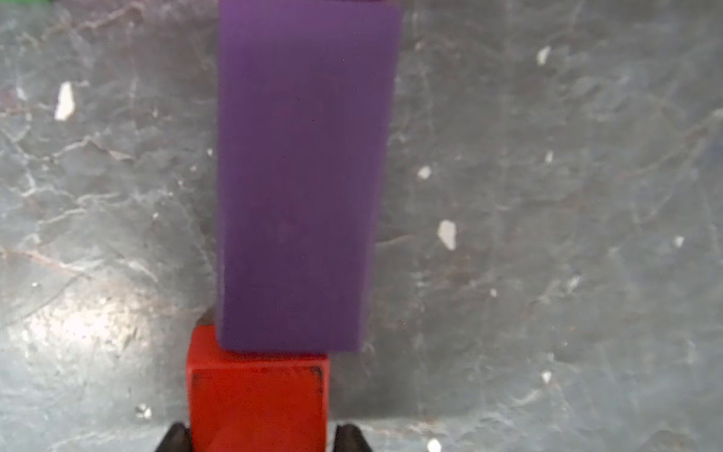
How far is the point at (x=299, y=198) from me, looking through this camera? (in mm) 72mm
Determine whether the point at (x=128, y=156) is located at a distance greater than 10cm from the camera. No
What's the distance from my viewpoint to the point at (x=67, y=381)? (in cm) 8.6cm
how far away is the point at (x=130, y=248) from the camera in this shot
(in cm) 8.0cm
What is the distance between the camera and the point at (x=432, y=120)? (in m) 0.089m
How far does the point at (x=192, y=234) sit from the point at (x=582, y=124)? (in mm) 85mm
